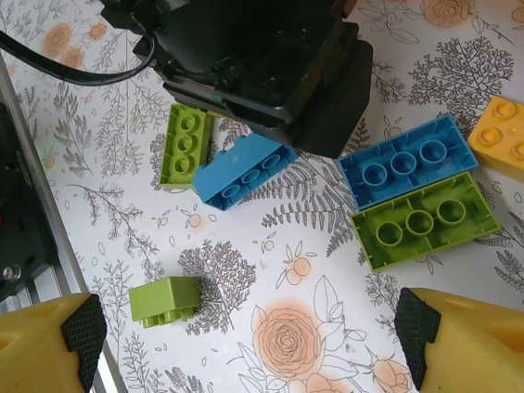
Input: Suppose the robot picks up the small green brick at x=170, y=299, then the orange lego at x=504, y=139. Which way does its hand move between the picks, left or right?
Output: right
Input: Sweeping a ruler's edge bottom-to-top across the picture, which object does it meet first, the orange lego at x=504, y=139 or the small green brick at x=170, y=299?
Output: the small green brick
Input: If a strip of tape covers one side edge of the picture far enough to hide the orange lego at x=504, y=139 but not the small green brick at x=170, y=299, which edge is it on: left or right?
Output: right
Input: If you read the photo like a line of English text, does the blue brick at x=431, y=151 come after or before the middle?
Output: after
